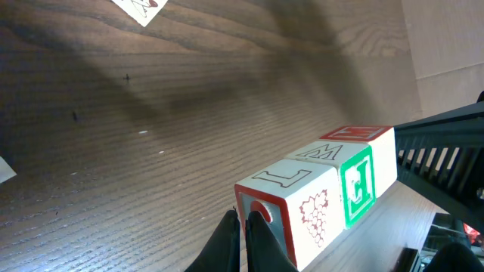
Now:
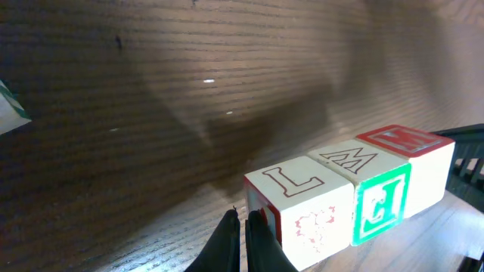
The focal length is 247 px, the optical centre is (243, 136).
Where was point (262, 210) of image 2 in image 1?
on the gripper
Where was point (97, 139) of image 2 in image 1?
[61, 181]
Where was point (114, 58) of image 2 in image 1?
[72, 126]
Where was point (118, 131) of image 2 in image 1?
[77, 175]
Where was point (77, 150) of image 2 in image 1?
[47, 191]
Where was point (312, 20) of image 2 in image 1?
[225, 77]
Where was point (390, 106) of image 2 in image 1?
[306, 129]
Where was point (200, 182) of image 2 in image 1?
[142, 204]
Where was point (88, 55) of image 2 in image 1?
[53, 127]
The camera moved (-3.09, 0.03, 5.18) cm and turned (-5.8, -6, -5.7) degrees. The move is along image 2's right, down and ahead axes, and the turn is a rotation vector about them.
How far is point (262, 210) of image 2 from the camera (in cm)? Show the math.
Same point in image 1: it moves with the camera, so can't triangulate
Depth by eye ≈ 8.8 cm
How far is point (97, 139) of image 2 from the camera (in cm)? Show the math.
Same point in image 1: (61, 181)
Lens distortion: small
Corrected for the turn = (61, 181) rotated by (5.8, 6, 5.7) degrees = (98, 138)
Shift in x = 98 - 97 = 1 px, too small to triangulate
Depth by eye ≈ 8.6 cm
